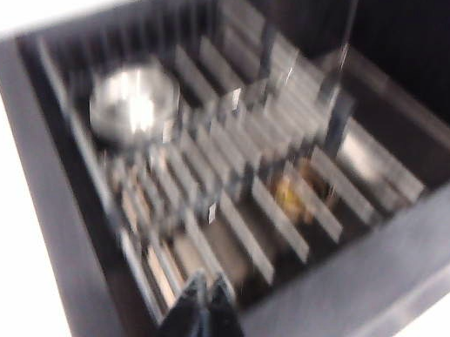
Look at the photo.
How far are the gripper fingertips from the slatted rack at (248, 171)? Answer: Looks like 25.5 cm.
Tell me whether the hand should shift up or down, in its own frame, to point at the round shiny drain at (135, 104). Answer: The gripper should go down.
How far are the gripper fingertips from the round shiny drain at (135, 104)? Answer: Looks like 31.1 cm.
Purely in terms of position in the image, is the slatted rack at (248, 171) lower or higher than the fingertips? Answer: The slatted rack at (248, 171) is higher in the image.
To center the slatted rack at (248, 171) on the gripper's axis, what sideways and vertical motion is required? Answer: Move 0.9 cm to the right and 12.4 cm down.
